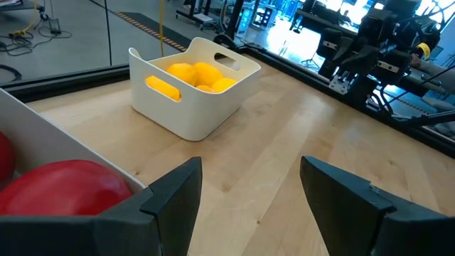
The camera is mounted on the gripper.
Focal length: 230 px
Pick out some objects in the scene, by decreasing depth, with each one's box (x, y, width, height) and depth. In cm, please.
yellow ball: [193, 62, 30, 24]; 41.0 cm
yellow ball: [212, 78, 25, 14]; 38.1 cm
yellow ball: [166, 63, 32, 23]; 37.5 cm
yellow ball: [146, 76, 35, 25]; 31.0 cm
white plastic basket: [129, 38, 132, 103]; 28.4 cm
white box: [0, 89, 146, 104]; 16.5 cm
red ball: [0, 160, 132, 55]; 10.6 cm

